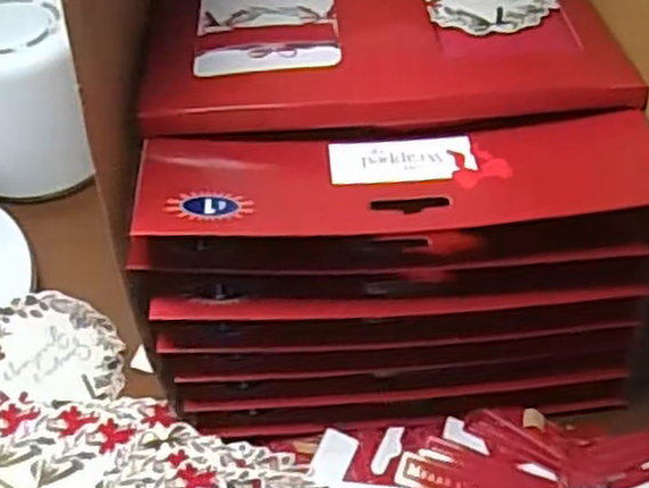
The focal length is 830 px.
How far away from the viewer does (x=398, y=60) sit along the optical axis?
325 millimetres

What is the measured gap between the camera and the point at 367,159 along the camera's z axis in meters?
0.315

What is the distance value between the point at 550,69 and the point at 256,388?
18.0 centimetres

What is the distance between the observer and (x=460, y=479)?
353 mm

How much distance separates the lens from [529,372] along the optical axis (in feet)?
1.209

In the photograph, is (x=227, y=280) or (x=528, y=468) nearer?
(x=227, y=280)

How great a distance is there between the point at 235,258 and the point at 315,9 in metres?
0.119

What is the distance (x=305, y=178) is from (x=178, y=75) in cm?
6.6

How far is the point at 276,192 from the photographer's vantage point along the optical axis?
30.1cm

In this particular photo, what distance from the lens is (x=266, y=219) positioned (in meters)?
0.292

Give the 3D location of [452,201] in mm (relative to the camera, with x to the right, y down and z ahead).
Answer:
(46, -16, 299)

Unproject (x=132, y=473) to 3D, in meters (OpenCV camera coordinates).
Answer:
(-0.074, 0.088, 0.331)

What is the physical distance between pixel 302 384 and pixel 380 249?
77mm

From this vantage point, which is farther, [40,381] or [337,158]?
[40,381]

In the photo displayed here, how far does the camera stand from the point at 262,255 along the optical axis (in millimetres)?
317

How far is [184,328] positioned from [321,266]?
0.058 m

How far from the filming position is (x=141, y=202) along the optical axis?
289 millimetres

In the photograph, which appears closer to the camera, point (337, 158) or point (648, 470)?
point (337, 158)

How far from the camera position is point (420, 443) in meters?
0.362

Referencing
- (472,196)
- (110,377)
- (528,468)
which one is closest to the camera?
(472,196)

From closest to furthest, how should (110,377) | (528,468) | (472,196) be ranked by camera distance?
(472,196), (528,468), (110,377)

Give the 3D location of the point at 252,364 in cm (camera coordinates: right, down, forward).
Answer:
(-3.0, 5.0, 35.0)

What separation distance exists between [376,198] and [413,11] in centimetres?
9.4
